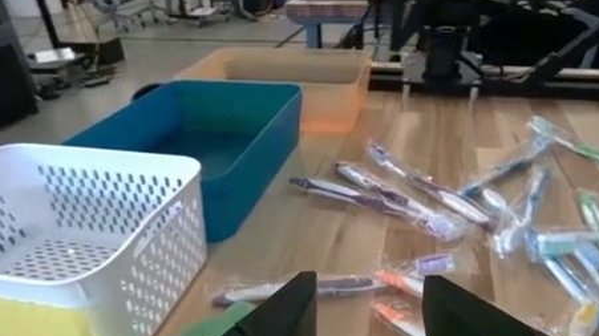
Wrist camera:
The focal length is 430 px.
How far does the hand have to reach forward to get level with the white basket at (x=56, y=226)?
About 10.7 in along the axis.

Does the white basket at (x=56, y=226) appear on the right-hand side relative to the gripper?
No.

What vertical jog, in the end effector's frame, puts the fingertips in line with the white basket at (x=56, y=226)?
Move the gripper 3.1 in down.

